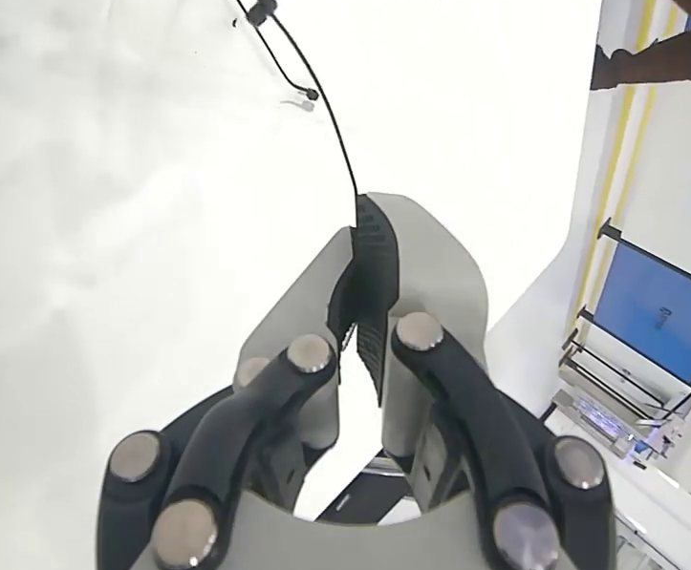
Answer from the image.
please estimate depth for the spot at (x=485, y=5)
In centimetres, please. 23.9 centimetres
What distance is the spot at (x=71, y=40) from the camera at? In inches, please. 5.4 inches
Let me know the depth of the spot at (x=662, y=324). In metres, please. 3.467 metres
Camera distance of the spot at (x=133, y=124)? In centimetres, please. 16.6 centimetres
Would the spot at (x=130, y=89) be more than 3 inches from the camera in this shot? Yep
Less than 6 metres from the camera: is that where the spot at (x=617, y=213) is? Yep
